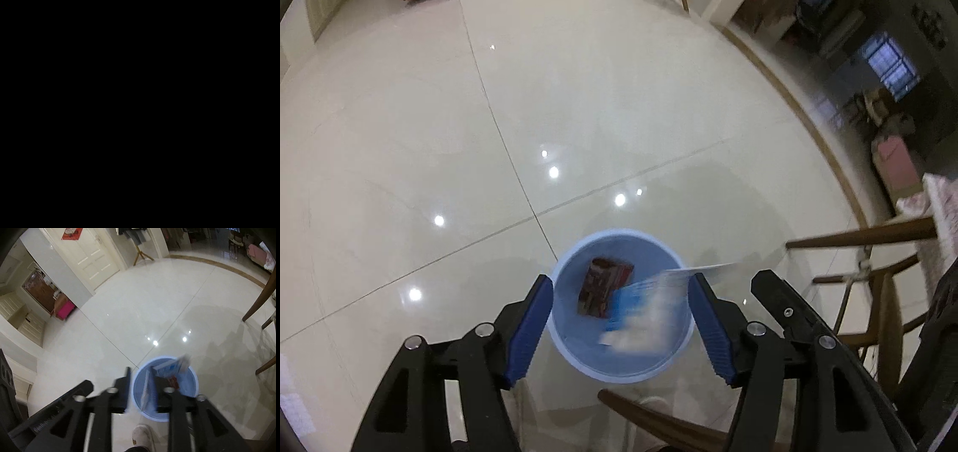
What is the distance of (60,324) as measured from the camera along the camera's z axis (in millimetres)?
1642

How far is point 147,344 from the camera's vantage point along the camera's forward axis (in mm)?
730

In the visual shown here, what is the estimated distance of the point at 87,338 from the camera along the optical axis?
1.033 meters

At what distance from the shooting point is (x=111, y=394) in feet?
0.263

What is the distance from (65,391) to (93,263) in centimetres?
208.7

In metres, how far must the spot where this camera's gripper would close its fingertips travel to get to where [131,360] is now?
0.598

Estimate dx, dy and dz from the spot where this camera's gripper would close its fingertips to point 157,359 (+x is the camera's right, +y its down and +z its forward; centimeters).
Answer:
(7.0, 2.4, 27.3)

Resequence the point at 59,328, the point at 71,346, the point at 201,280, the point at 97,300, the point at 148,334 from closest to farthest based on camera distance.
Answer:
the point at 148,334
the point at 201,280
the point at 71,346
the point at 97,300
the point at 59,328

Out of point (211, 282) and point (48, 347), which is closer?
point (211, 282)

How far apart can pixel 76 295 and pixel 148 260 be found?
5.027ft

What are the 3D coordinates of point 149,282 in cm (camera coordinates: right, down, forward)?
(12.4, -74.7, 114.5)

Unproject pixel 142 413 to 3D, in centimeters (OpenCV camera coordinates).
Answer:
(1.1, 24.0, 30.7)

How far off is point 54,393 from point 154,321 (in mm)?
1380

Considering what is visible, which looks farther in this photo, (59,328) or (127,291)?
(59,328)

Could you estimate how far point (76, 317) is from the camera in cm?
142.4

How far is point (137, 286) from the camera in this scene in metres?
1.188

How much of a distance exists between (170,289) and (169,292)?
0.050 meters

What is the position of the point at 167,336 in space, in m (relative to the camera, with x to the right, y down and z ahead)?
(0.192, -0.049, 0.709)

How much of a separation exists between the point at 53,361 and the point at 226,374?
6.185 ft

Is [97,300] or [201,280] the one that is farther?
[97,300]

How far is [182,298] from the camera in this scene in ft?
2.730

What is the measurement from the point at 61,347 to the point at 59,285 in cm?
97.8

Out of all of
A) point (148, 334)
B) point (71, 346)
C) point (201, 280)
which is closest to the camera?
point (148, 334)

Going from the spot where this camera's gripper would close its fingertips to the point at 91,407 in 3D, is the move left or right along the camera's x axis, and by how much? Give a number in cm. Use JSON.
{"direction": "left", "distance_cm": 3.8}

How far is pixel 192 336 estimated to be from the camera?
637 mm

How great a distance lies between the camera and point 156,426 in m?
0.451

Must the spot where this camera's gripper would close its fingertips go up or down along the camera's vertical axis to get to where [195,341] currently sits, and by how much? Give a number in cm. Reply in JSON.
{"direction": "up", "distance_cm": 4.8}
